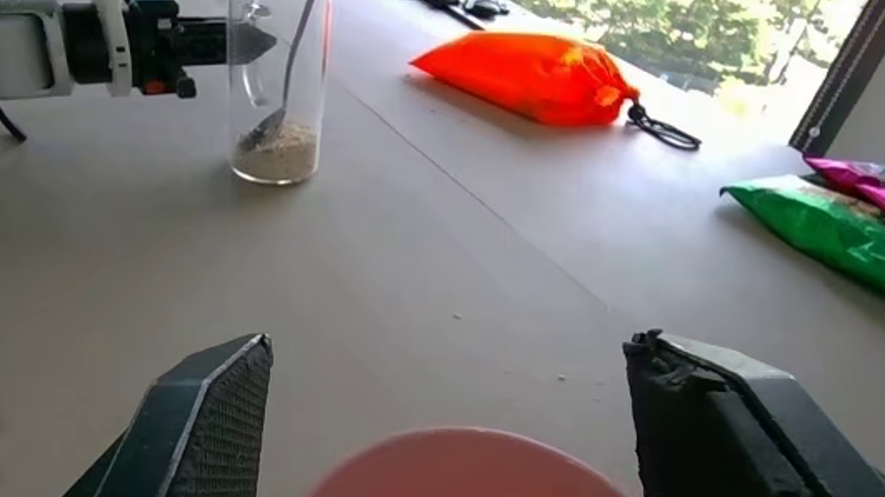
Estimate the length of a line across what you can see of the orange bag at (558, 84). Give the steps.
Physical size ≈ 7.4 cm
Edge pixels: (551, 125), (566, 39)
Size in pixels = √((566 − 551)² + (125 − 39)²) = 87 px
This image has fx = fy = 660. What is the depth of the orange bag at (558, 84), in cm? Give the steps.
Depth = focal length × physical size ÷ size in pixels = 660 × 7.4 ÷ 87 = 56.1 cm
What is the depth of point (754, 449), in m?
0.066
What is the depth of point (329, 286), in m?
0.371
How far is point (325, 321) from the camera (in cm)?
34.6
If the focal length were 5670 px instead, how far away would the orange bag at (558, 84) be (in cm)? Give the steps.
Depth = focal length × physical size ÷ size in pixels = 5670 × 7.4 ÷ 87 = 482.3 cm
